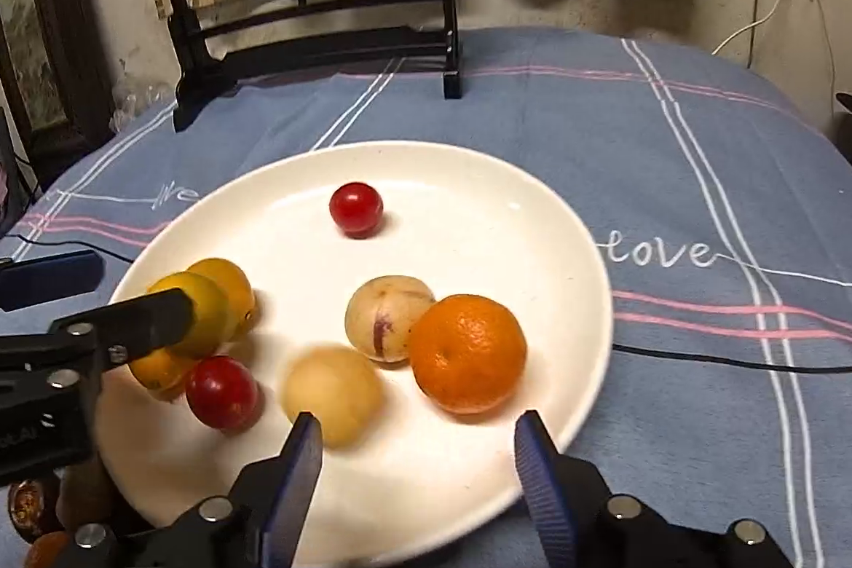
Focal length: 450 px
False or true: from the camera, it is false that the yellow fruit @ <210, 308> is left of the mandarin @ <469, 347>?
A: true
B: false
B
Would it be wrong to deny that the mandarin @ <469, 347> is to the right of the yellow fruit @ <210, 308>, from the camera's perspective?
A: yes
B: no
A
